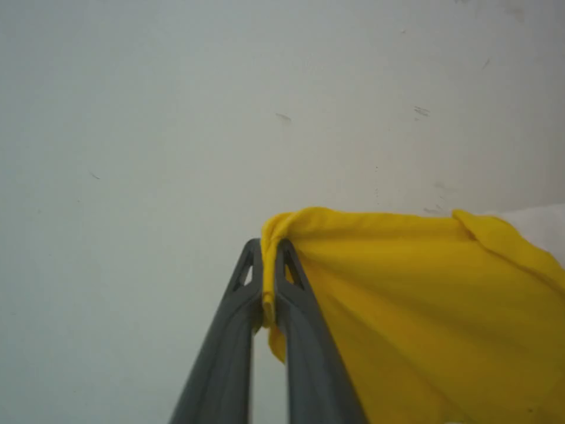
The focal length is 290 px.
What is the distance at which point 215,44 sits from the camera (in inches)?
13.69

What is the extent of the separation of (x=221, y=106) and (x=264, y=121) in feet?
0.19

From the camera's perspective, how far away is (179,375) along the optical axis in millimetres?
339

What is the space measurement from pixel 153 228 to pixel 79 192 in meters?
0.11

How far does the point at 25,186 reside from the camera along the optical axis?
1.222 feet

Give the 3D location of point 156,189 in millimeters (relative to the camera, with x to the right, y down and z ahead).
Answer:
(-169, -29, 384)

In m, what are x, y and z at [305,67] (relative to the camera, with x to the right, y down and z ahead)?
(0.028, -0.181, 0.357)

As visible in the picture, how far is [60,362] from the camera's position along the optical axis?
1.155 ft

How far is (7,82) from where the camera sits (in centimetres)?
34.4

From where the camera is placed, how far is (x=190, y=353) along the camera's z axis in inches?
13.09

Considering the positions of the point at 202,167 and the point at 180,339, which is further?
the point at 202,167

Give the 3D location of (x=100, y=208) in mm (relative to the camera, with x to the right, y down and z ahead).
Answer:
(-245, -4, 382)

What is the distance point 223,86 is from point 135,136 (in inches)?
5.13

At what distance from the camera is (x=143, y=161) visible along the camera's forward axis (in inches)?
14.79

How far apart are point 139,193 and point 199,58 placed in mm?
191

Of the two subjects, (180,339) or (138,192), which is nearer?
(180,339)

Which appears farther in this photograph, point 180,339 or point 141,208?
point 141,208

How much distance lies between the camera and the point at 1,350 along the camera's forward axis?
0.36 meters

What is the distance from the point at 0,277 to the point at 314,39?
1.730 ft

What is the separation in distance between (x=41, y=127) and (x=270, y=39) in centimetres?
31.3

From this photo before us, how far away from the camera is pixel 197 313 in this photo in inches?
12.73
